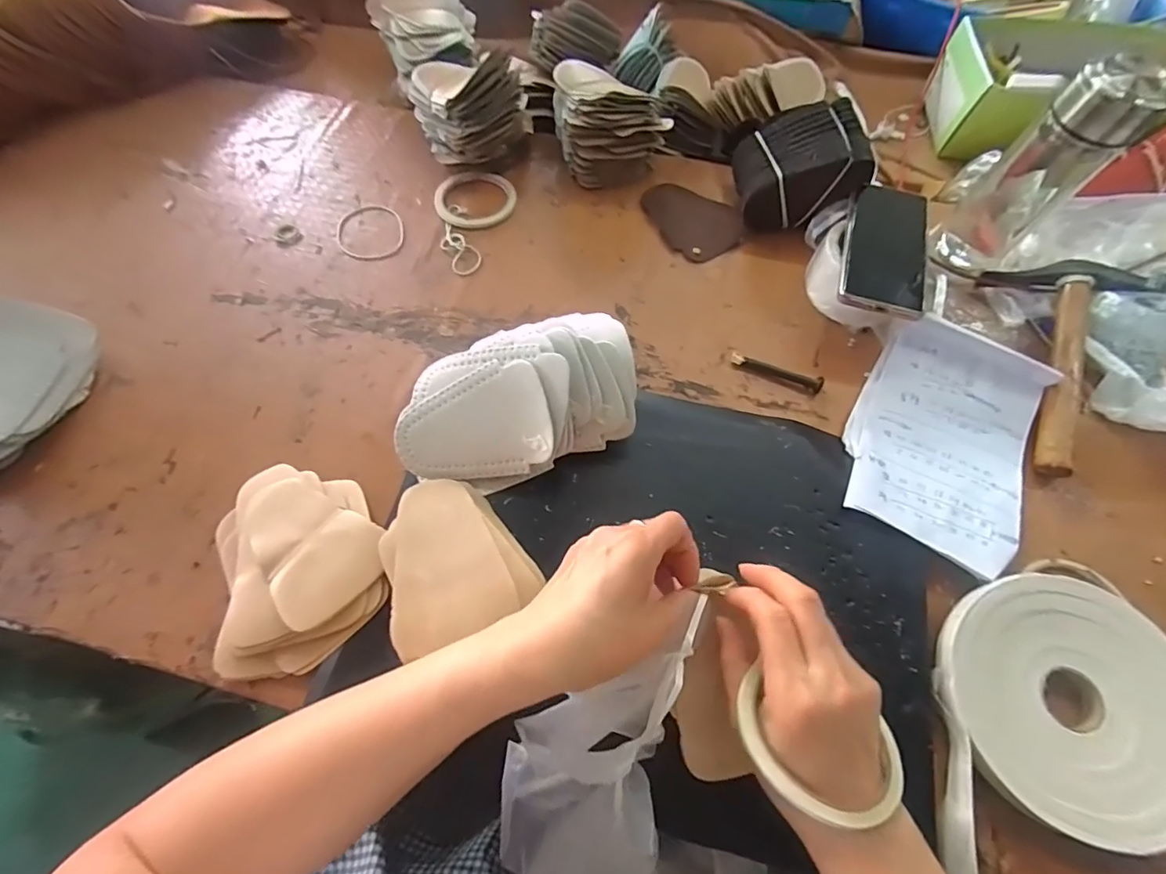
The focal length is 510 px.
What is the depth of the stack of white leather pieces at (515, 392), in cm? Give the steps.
Edge pixels: (397, 451), (634, 357)
Actual span ≈ 20.7 cm
Span in the image = √((634 - 397)² + (451 - 357)²) = 255 px
Depth = focal length × actual span / span in the image = 510 × 20.7 / 255 = 41.4 cm
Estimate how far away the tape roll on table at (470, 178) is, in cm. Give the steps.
Edge pixels: (433, 200), (517, 200)
Actual span ≈ 9.9 cm
Span in the image = 517 - 433 = 84 px
Depth = focal length × actual span / span in the image = 510 × 9.9 / 84 = 60.1 cm
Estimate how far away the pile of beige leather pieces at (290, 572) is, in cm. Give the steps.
Edge pixels: (280, 463), (280, 676)
Actual span ≈ 16.4 cm
Span in the image = 676 - 463 = 213 px
Depth = focal length × actual span / span in the image = 510 × 16.4 / 213 = 39.3 cm
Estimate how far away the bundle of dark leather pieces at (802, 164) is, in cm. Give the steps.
Edge pixels: (737, 194), (866, 134)
Actual span ≈ 15.6 cm
Span in the image = √((866 - 737)² + (194 - 134)²) = 142 px
Depth = focal length × actual span / span in the image = 510 × 15.6 / 142 = 56.0 cm
